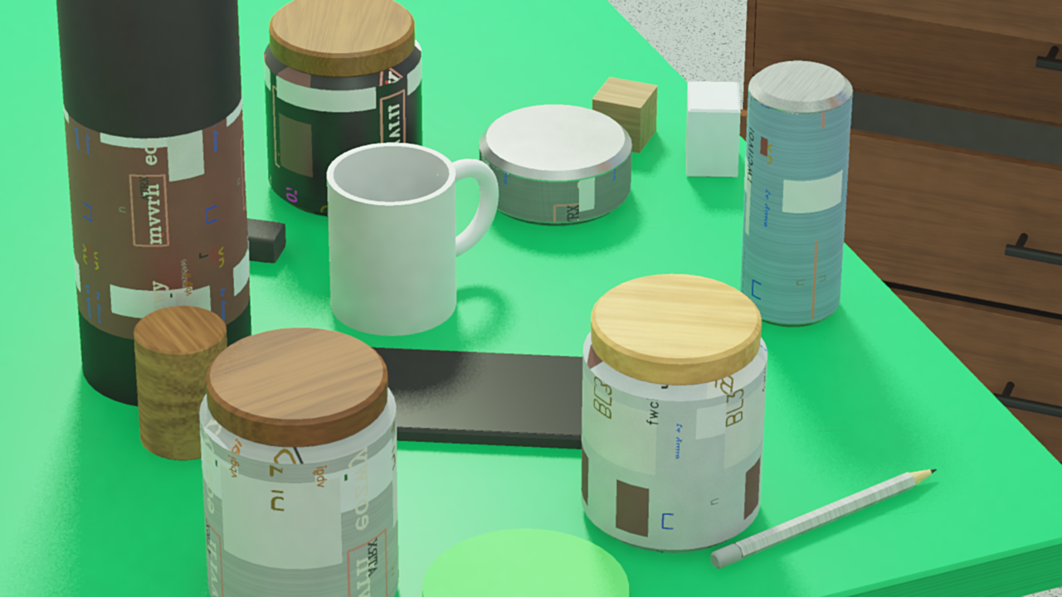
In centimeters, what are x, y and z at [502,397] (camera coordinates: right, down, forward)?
(-1.4, 5.0, 177.9)

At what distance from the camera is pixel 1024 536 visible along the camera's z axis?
66.58 inches

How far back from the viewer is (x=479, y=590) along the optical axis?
1.643 m

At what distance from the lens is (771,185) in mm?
1811

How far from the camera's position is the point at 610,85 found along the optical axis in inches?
79.73

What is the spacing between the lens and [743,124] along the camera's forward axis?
3.376 m

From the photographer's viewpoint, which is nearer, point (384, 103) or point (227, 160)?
point (227, 160)

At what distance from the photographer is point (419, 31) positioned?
2148 millimetres

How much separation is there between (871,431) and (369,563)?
29.9cm

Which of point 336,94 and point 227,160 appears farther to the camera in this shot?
point 336,94

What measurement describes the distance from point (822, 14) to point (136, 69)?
69.00 inches

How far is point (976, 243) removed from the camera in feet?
10.988

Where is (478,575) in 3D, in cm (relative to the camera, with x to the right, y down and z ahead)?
(-2.5, 13.0, 165.4)

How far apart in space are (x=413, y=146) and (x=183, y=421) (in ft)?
0.720

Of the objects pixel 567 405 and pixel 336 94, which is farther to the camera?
pixel 336 94

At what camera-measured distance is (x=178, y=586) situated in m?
1.652

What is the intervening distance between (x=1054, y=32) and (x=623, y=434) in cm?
155.0

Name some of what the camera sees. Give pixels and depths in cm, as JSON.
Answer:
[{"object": "jar", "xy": [299, 468], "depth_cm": 156.1}]
